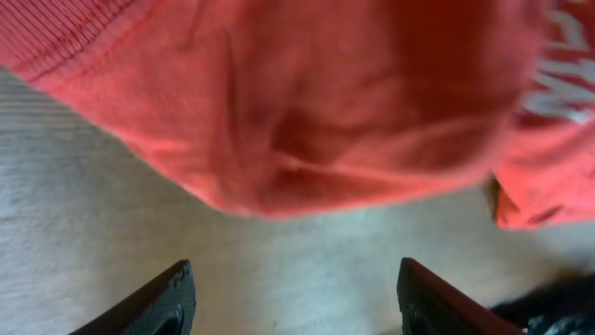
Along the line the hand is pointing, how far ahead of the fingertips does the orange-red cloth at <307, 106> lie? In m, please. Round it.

0.04 meters

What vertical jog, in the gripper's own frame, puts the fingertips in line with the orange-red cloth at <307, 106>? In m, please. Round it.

0.04 meters up

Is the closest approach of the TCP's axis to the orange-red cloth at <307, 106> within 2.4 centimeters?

No

